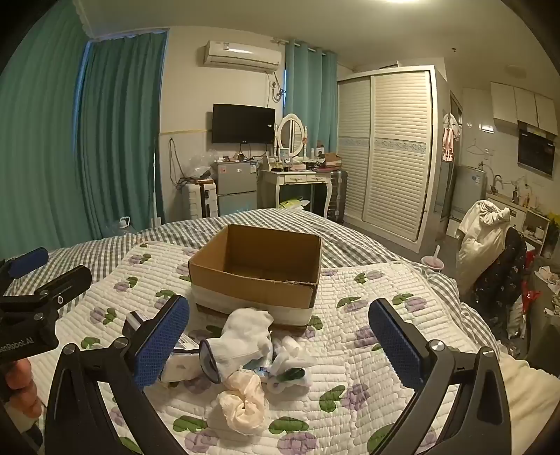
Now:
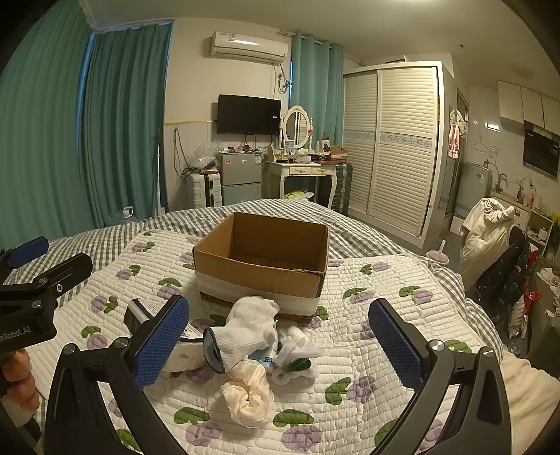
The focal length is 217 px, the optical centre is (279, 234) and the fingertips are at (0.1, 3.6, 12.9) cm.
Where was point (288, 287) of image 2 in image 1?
[281, 299]
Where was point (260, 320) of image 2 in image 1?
[254, 331]
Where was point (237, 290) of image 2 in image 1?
[232, 302]
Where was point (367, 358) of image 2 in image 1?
[360, 366]
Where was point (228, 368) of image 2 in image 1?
[224, 377]
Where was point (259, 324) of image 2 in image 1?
[254, 335]
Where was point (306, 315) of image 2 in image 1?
[300, 325]
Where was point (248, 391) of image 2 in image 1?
[244, 400]
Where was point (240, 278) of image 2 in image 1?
[235, 290]
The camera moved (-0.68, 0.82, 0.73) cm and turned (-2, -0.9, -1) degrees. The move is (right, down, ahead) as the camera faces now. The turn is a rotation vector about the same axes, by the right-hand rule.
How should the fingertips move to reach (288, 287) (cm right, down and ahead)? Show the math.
Match in image 1: (281, 299)
Lens distortion: small
Corrected for the turn = (281, 299) rotated by (2, 0.9, 1) degrees = (283, 291)
Parallax in x = 283 - 288 = -5 px, too small to triangulate
Depth: about 31.9 cm
Right of the camera: about 1.4 cm
Down from the camera: about 8.0 cm
Offset = (right, down, depth) - fingertips = (1.4, 8.0, 31.9) - (0.1, 3.6, 12.9) = (1.3, 4.4, 19.0) cm
Would closing now pinch that exact spot? no
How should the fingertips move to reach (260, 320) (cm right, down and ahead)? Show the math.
Match in image 1: (254, 331)
Lens distortion: small
Corrected for the turn = (254, 331) rotated by (2, 0.9, 1) degrees = (256, 321)
Parallax in x = 256 - 260 = -4 px, too small to triangulate
Depth: about 26.9 cm
Right of the camera: about -2.5 cm
Down from the camera: about 11.2 cm
Offset = (right, down, depth) - fingertips = (-2.5, 11.2, 26.9) - (0.1, 3.6, 12.9) = (-2.6, 7.6, 14.0) cm
Would closing now pinch that exact spot? no
